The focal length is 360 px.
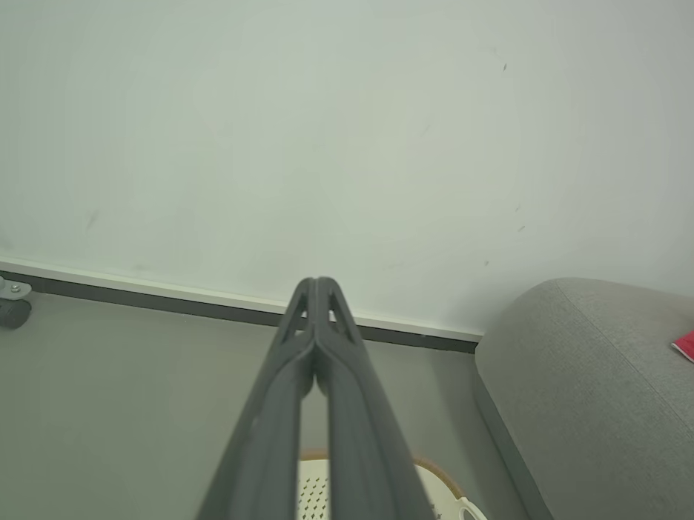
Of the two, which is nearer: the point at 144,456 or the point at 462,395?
the point at 144,456

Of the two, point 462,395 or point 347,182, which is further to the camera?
point 462,395

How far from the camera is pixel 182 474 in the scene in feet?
1.583

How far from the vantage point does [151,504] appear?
43.8 centimetres

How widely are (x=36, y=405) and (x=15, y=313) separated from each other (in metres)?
0.187

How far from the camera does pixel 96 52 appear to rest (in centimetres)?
48.3

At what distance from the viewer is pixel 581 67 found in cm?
59.8

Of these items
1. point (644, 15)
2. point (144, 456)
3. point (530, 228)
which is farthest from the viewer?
point (530, 228)

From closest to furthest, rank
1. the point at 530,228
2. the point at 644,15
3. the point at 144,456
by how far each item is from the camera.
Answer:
the point at 144,456 < the point at 644,15 < the point at 530,228

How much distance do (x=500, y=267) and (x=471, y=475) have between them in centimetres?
41.3

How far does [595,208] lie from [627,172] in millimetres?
81

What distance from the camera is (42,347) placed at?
561 mm

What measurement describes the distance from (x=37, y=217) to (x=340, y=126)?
561 millimetres

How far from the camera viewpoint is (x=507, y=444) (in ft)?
2.008

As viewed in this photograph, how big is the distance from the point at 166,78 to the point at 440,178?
47.5 cm

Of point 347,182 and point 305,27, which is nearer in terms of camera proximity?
point 305,27

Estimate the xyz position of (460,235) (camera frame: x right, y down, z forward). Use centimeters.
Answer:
(22.3, -4.7, 73.2)

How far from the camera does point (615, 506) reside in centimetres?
42.7

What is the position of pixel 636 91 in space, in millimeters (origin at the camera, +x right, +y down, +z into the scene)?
(484, -283, 632)

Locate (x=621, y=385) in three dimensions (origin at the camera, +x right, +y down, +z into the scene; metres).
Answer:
(0.359, 0.164, 0.479)

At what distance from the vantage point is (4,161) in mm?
529

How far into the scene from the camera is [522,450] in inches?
22.48

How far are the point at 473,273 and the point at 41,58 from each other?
840 mm
